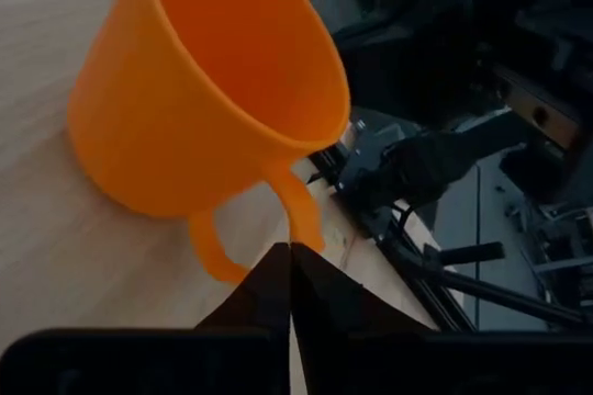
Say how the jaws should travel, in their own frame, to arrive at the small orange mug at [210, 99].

Shift 0.024 meters to the left, 0.048 meters up and 0.003 meters forward.

